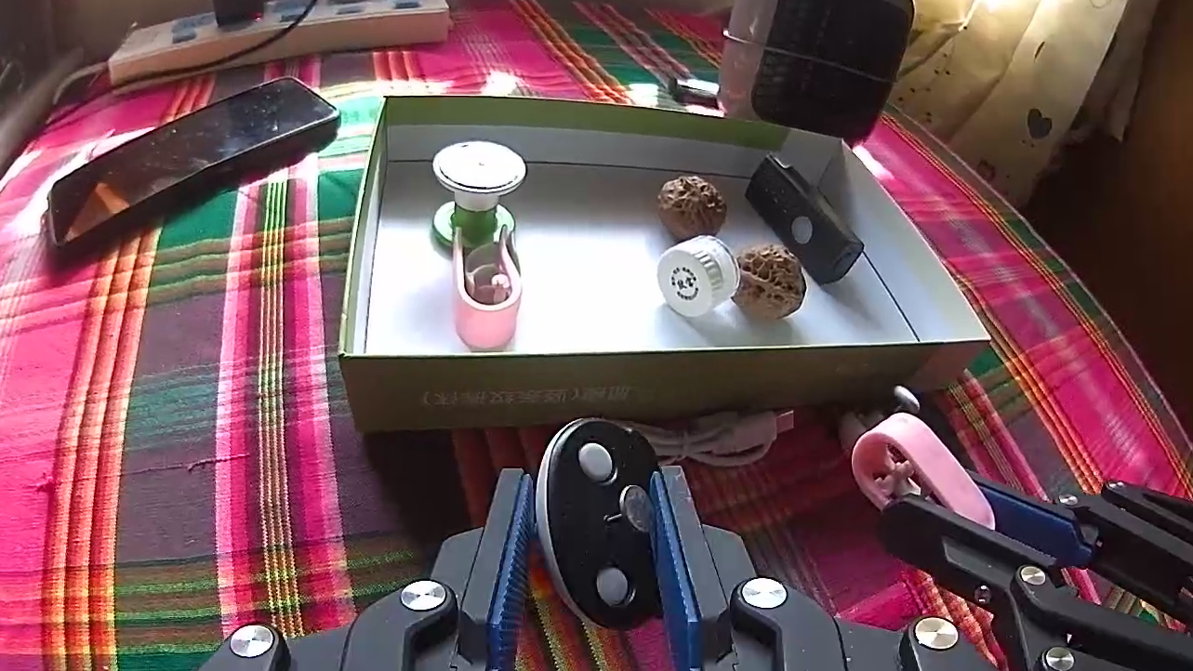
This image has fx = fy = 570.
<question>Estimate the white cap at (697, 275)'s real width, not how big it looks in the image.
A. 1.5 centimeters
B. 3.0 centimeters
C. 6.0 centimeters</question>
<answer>B. 3.0 centimeters</answer>
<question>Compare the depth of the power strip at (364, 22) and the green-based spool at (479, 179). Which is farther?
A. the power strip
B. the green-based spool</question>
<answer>A. the power strip</answer>
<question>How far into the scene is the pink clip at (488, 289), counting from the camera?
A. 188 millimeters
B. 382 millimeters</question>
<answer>A. 188 millimeters</answer>
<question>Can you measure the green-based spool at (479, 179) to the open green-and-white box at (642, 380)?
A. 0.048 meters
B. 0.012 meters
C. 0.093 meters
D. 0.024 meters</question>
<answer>C. 0.093 meters</answer>
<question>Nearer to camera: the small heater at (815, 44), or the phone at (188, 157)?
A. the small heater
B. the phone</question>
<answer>B. the phone</answer>
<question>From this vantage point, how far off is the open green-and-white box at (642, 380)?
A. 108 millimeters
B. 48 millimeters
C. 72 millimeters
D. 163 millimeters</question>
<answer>D. 163 millimeters</answer>
